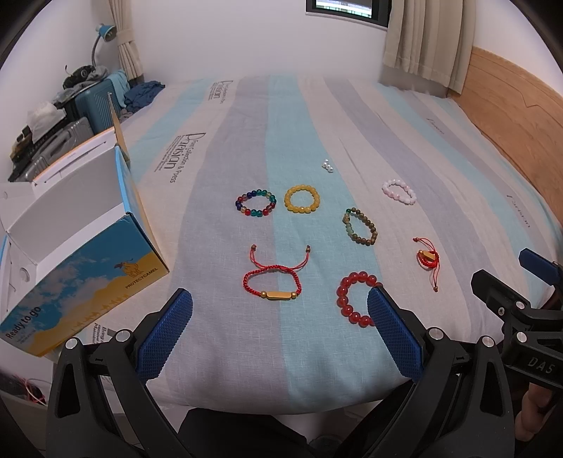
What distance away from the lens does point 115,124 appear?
0.312 meters

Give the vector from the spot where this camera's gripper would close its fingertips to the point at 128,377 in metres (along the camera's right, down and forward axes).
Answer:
(-0.046, 0.010, -0.088)

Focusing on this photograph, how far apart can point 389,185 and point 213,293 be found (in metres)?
0.380

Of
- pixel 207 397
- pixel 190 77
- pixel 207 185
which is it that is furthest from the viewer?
pixel 190 77

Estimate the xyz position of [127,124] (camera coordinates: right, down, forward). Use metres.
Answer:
(-0.677, -0.481, 0.705)

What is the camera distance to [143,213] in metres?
0.295

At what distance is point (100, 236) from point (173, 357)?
6.20 inches

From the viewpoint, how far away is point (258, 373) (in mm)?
200

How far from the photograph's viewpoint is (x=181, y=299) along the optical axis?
3.80 inches

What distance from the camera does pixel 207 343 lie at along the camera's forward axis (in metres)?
0.215

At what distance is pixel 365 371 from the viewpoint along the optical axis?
0.658 feet

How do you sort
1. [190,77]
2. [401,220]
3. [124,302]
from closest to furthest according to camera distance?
[124,302], [401,220], [190,77]

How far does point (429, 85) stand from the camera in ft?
3.110

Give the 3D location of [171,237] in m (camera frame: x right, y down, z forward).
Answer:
(-0.167, 0.010, 0.307)

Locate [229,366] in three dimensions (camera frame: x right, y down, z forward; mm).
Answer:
(-55, 149, 203)

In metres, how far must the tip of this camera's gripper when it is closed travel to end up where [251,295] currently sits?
0.136

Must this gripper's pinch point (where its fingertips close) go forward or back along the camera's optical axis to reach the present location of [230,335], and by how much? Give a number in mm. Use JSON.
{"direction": "forward", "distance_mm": 92}

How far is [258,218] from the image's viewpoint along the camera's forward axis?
33.6cm

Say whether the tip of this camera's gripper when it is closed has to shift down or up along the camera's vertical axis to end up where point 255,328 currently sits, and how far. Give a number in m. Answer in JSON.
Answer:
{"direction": "down", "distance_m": 0.076}

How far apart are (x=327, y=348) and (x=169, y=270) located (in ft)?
0.750

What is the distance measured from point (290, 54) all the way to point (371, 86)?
48.5cm

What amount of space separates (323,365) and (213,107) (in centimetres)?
88.3

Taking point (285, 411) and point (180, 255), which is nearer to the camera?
point (285, 411)

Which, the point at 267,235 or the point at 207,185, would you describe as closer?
the point at 267,235

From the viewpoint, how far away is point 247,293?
25.6 centimetres

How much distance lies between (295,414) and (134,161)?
25.83 inches

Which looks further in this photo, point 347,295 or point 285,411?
point 347,295
